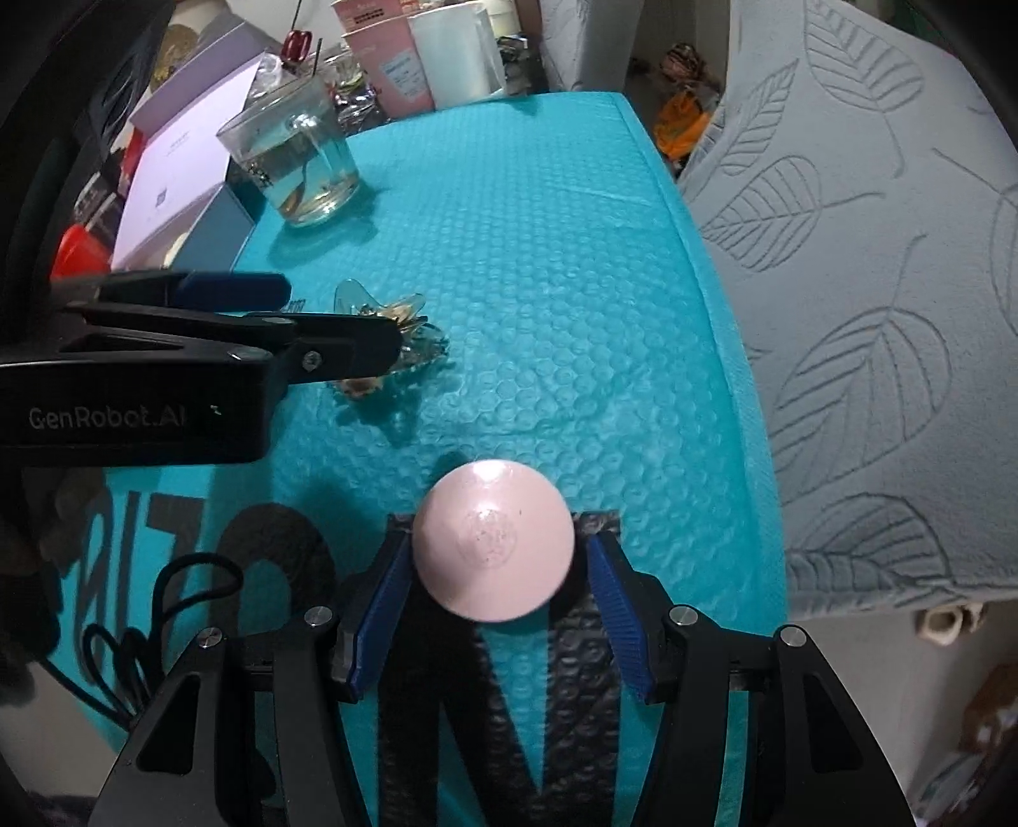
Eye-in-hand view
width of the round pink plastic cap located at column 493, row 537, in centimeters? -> 4.9 centimeters
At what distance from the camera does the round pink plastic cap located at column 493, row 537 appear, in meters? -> 0.111 meters
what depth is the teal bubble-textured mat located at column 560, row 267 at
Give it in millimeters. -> 173 millimeters
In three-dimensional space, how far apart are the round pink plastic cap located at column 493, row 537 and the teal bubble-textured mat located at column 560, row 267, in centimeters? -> 12.9 centimeters
